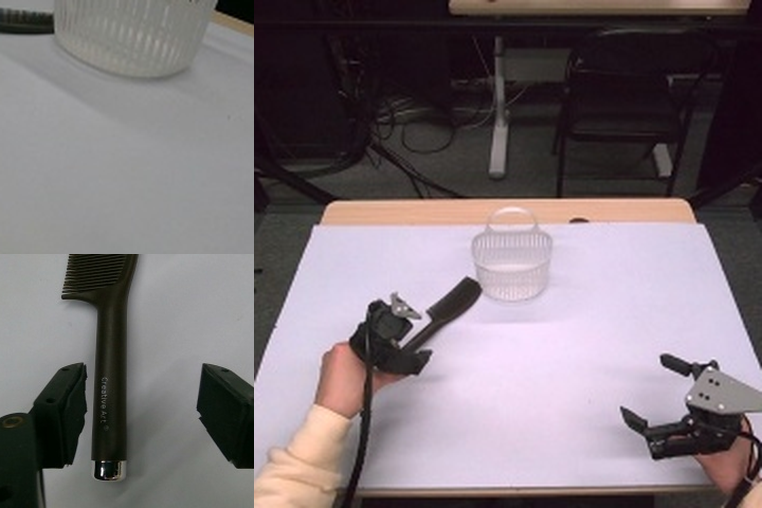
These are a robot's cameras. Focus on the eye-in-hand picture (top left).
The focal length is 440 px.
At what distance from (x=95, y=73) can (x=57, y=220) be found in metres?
0.17

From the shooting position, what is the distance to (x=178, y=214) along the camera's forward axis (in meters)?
0.24

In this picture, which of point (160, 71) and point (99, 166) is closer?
point (99, 166)

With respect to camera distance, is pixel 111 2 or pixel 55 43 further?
pixel 55 43

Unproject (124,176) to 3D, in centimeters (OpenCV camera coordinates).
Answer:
(-0.3, 2.9, 25.8)

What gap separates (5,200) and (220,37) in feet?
1.04

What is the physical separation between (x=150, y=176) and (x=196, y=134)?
63mm

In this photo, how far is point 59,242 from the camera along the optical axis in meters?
0.21

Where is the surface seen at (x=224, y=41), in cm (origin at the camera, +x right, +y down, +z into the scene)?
(9.2, -8.3, 46.0)

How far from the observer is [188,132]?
1.023ft

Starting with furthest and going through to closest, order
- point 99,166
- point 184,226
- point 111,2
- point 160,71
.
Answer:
point 160,71, point 111,2, point 99,166, point 184,226

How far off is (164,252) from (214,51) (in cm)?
26.3

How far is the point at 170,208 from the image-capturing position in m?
0.24

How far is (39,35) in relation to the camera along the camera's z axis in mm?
397

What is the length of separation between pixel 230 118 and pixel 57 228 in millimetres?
174

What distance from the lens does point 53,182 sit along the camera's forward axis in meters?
0.24

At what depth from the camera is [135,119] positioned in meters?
0.31

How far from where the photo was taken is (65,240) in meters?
0.21

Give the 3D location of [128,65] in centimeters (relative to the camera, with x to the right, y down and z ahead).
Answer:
(-0.1, -4.7, 34.8)

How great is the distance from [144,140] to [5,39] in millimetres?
167

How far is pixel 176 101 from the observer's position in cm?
34.4

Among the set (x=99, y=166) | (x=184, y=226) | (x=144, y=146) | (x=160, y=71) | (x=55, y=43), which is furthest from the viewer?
(x=55, y=43)

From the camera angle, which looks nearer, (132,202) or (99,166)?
(132,202)
